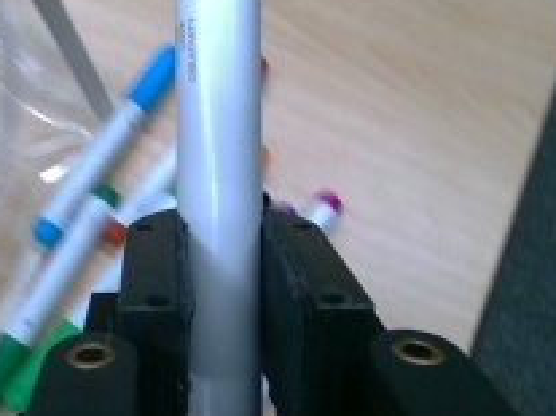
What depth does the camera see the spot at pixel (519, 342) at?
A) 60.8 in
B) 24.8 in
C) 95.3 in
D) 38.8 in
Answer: D) 38.8 in
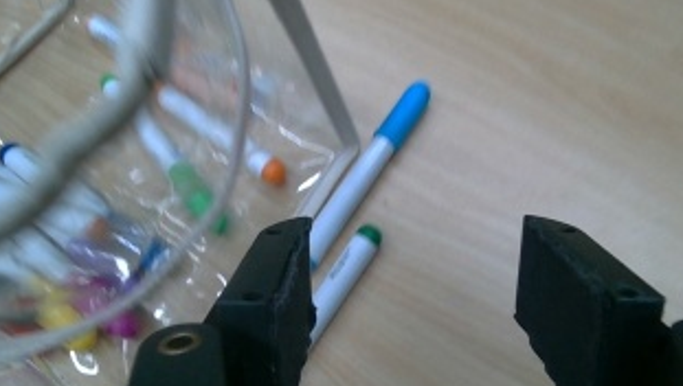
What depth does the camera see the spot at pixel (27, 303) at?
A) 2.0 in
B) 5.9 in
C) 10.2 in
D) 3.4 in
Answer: C) 10.2 in
